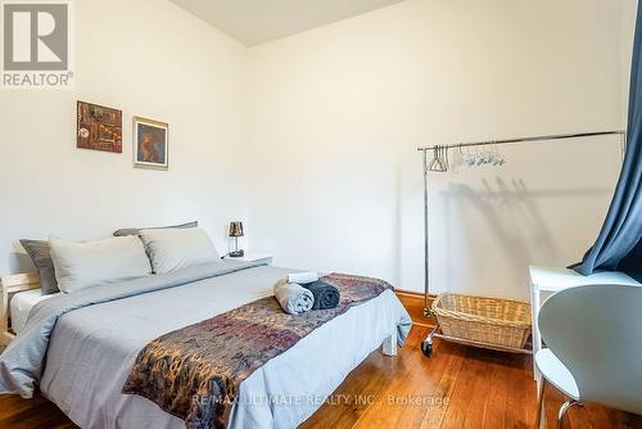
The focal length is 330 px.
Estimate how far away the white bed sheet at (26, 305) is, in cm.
193.7
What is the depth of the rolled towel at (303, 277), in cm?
193.0
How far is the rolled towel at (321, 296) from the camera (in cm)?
174.2
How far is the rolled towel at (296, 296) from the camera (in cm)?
167.0
